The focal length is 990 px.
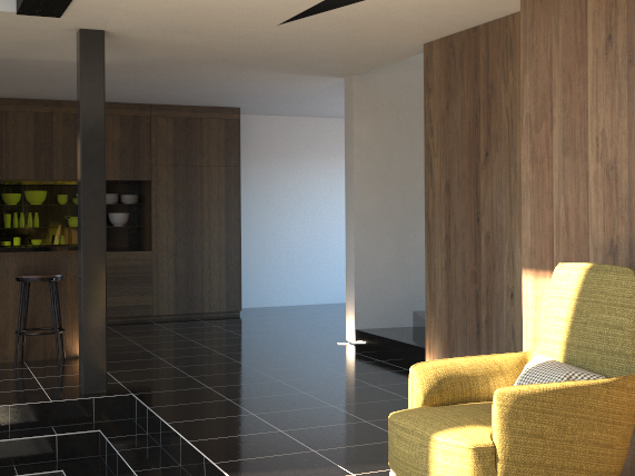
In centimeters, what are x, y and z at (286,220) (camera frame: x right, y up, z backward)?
(-43, 25, -1412)

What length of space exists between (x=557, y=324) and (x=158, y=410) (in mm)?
3376

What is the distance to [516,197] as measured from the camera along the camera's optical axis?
21.9 feet

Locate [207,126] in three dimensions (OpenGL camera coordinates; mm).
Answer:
(-1394, 1431, -12775)

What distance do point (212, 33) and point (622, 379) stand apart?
4769 millimetres

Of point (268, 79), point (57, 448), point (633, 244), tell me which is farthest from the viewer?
point (268, 79)

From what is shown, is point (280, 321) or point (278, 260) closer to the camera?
point (280, 321)

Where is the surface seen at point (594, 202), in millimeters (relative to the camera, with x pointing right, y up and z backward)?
(1306, 165, -4556)

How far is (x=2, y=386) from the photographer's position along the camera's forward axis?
26.1 feet

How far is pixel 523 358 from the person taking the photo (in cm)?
449

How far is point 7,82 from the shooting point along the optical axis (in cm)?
1056

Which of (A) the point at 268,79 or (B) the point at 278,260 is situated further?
(B) the point at 278,260

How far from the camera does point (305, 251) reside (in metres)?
14.2

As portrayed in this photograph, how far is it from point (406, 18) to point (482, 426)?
3868 millimetres

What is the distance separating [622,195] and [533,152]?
0.76m

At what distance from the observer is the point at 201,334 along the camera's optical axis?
36.2ft

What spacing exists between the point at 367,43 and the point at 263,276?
6510mm

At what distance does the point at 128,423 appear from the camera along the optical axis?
7324 millimetres

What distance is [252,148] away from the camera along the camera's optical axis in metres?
13.9

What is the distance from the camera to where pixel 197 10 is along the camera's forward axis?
6711 millimetres

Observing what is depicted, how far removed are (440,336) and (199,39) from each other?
9.88ft

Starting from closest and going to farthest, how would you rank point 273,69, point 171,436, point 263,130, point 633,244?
point 633,244, point 171,436, point 273,69, point 263,130

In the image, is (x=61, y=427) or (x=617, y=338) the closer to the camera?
(x=617, y=338)
